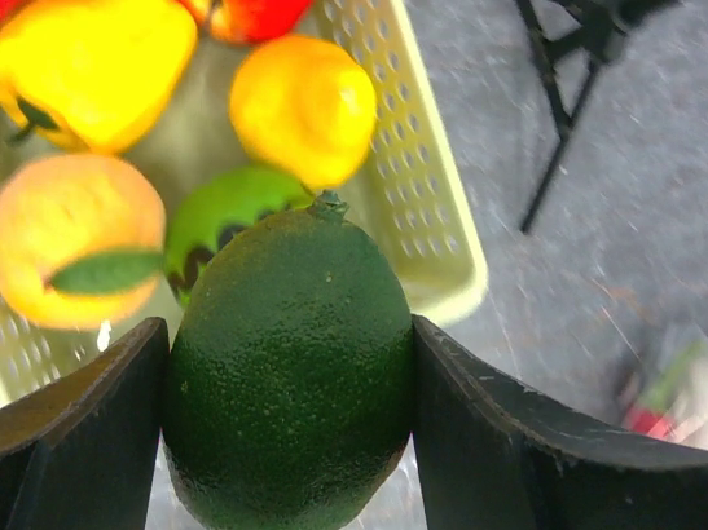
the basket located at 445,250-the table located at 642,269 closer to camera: The basket
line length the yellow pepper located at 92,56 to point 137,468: 181 millimetres
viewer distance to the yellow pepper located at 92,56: 219 millimetres
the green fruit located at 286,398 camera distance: 114 millimetres
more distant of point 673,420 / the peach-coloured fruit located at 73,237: Point 673,420
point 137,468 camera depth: 108 millimetres
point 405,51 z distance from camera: 246 millimetres
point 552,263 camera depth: 366 millimetres
